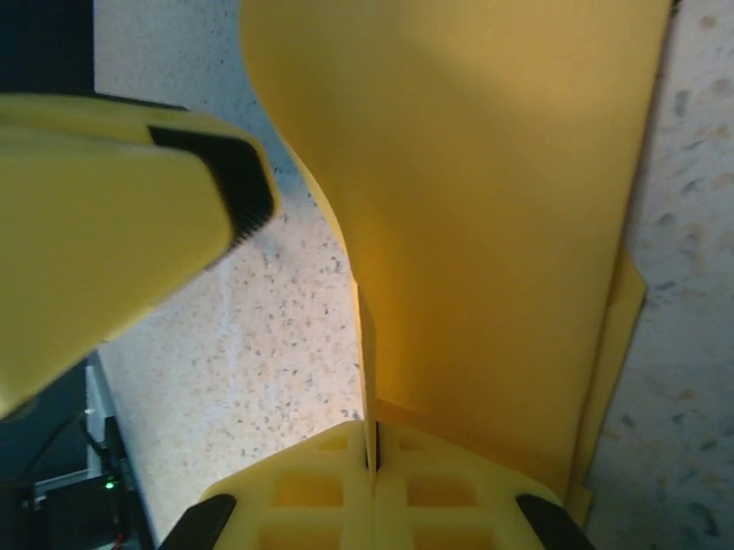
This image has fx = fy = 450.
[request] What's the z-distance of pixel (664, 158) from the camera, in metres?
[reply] 0.066 metres
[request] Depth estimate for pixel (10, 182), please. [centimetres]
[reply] 5.2 centimetres
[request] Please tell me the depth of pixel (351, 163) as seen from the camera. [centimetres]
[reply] 10.7 centimetres
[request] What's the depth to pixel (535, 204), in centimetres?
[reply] 7.9 centimetres
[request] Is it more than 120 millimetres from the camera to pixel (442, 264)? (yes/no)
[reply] No
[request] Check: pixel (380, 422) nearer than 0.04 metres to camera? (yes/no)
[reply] No
